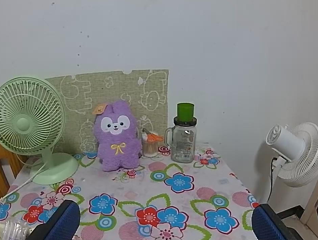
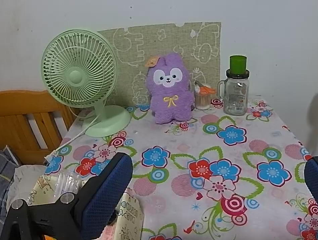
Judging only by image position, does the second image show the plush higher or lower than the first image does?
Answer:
higher
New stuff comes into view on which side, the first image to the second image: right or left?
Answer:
left
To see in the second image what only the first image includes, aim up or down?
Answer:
up
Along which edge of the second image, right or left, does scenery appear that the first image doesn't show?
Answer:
left
